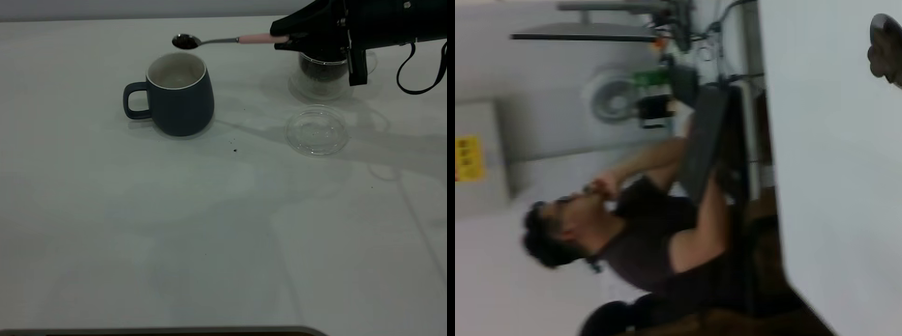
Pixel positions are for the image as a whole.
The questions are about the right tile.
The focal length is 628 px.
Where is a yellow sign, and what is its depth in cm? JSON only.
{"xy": [465, 160], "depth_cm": 282.5}
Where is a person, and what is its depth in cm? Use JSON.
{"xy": [642, 241], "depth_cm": 194.6}
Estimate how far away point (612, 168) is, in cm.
215.1
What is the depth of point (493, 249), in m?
2.912
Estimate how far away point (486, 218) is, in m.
2.888
